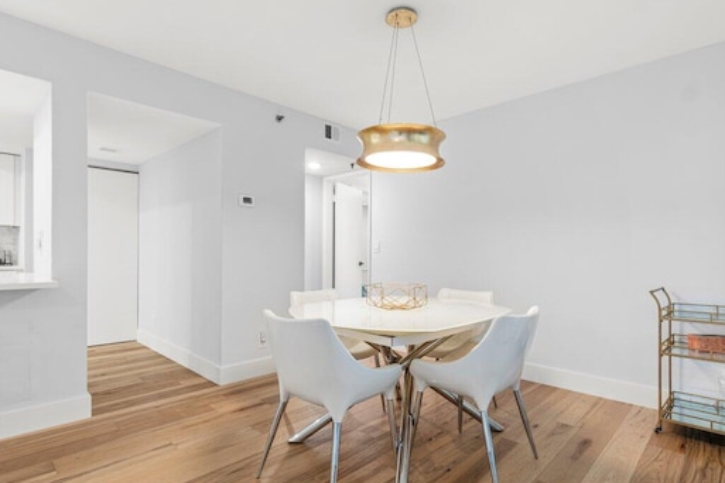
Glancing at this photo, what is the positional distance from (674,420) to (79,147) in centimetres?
399

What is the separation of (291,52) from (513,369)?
7.92 ft

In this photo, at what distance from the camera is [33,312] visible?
2467mm

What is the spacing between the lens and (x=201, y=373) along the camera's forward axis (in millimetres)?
3555

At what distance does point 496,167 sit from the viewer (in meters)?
3.67

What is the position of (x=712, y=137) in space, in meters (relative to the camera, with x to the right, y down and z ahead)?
(2.22, -0.65, 2.61)

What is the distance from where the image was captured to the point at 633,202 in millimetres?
2914

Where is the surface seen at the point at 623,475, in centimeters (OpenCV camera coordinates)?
(127, 113, 192)

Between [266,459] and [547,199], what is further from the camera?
[547,199]

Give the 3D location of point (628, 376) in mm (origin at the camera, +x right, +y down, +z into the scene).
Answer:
(1905, 970, 2875)

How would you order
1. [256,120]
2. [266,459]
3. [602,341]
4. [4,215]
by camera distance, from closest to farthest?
1. [266,459]
2. [602,341]
3. [256,120]
4. [4,215]

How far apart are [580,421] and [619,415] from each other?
1.02ft

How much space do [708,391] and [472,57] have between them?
2.66m

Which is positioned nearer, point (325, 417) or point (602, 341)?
point (325, 417)

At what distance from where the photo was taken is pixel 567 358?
3.19 metres

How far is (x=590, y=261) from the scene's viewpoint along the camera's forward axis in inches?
122

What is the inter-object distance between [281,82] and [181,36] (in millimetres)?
820

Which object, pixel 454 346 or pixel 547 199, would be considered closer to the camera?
pixel 454 346

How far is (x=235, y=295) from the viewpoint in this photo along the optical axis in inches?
134

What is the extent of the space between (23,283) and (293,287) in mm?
1964

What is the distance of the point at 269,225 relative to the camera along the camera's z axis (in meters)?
3.66

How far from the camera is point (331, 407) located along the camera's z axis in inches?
67.0

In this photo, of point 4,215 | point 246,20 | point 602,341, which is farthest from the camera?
point 4,215
